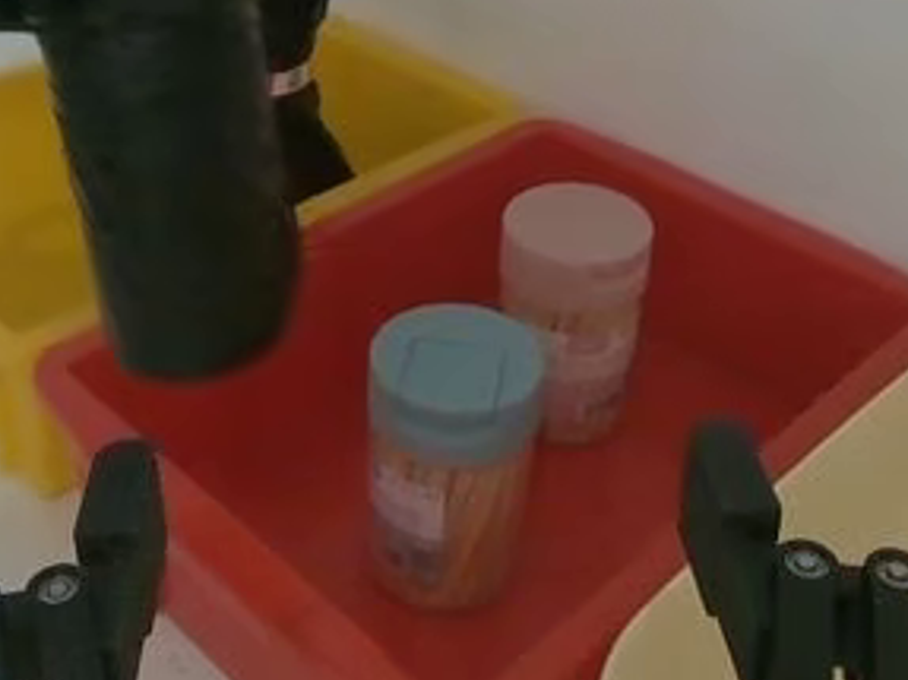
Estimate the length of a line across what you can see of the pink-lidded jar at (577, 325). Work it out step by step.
True size ≈ 8.8 cm
Edge pixels: (577, 185), (577, 441)
Size in pixels = 441 - 185 = 256 px
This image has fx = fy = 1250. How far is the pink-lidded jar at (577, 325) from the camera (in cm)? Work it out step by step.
Depth = focal length · true size / size in pixels = 1250 · 8.8 / 256 = 43.0 cm
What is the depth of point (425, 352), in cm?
34.8
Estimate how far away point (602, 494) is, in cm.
41.2
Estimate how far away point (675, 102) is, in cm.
46.5
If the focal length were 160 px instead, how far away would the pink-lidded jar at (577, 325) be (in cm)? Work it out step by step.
Depth = focal length · true size / size in pixels = 160 · 8.8 / 256 = 5.5 cm
